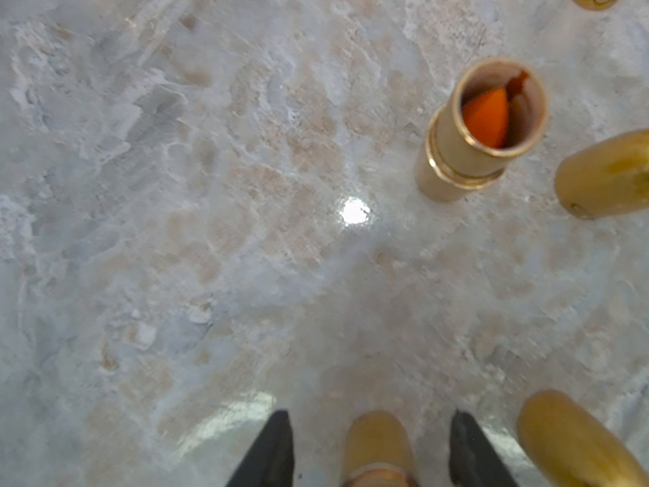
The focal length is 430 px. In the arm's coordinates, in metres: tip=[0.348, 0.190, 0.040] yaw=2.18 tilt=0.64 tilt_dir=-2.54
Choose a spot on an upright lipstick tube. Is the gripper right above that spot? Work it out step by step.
Upright lipstick tube: pixel (378, 469)
Spot straight below the gripper: (380, 433)
Offset right in the image ≈ 0.000 m
Offset up in the image ≈ -0.004 m
Image right, in the arm's axes = (cos(yaw), sin(yaw)) = (cos(2.18), sin(2.18)) = (-0.572, 0.820)
Image up, in the arm's axes = (-sin(yaw), cos(yaw)) = (-0.820, -0.572)
Move = offset right * image right + offset up * image up = 0.000 * (-0.572, 0.820) + (-0.004) * (-0.820, -0.572) = (0.003, 0.002) m
Target = tip + move = (0.348, 0.190) + (0.003, 0.002) = (0.351, 0.192) m
Distance to move = sqrt(0.003^2 + 0.002^2) = 0.004 m
Lined up (within 0.02 m)? 0.004 < 0.02, so yes
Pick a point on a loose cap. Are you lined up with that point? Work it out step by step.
Loose cap: pixel (586, 462)
Spot straight below the gripper: (380, 433)
Offset right in the image ≈ 0.045 m
Offset up in the image ≈ -0.005 m
Image right, in the arm's axes = (cos(yaw), sin(yaw)) = (cos(2.18), sin(2.18)) = (-0.572, 0.820)
Image up, in the arm's axes = (-sin(yaw), cos(yaw)) = (-0.820, -0.572)
Move = offset right * image right + offset up * image up = 0.045 * (-0.572, 0.820) + (-0.005) * (-0.820, -0.572) = (-0.022, 0.040) m
Target = tip + move = (0.348, 0.190) + (-0.022, 0.040) = (0.326, 0.230) m
Distance to move = sqrt((-0.022)^2 + 0.040^2) = 0.046 m
Lined up (within 0.02 m)? 0.046 >= 0.02, so no
